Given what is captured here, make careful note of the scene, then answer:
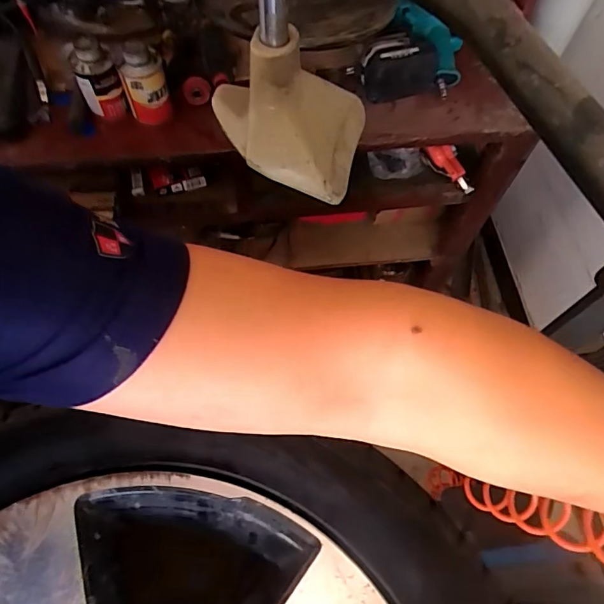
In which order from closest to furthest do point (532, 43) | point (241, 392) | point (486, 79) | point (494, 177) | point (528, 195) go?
1. point (241, 392)
2. point (532, 43)
3. point (486, 79)
4. point (494, 177)
5. point (528, 195)

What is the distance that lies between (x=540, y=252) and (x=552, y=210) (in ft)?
0.47

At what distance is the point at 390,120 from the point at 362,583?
0.65m

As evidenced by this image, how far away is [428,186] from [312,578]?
760mm

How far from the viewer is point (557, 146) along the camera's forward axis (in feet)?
1.31

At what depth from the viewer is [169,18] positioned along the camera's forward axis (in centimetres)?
81.8

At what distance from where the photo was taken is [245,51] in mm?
860

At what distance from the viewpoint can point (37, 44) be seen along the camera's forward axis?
2.469 ft

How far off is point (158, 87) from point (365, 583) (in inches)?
26.61

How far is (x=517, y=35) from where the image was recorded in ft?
1.39

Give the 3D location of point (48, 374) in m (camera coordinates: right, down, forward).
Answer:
(-0.096, 0.028, 0.179)

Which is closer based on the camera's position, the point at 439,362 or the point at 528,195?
the point at 439,362

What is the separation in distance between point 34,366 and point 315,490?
0.28m

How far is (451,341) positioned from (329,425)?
0.07 metres

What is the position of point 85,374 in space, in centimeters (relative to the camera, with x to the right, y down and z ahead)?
(-8.2, 2.7, 18.0)

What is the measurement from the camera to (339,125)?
1.323ft

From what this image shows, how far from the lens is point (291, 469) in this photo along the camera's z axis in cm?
40.4

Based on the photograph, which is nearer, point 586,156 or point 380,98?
point 586,156

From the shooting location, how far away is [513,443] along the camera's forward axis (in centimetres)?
22.3

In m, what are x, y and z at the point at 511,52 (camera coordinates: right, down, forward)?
(0.187, -0.223, 0.426)

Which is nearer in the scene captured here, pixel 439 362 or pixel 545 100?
pixel 439 362

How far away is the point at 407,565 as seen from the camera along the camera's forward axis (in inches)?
15.10

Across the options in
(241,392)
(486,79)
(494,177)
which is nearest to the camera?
(241,392)
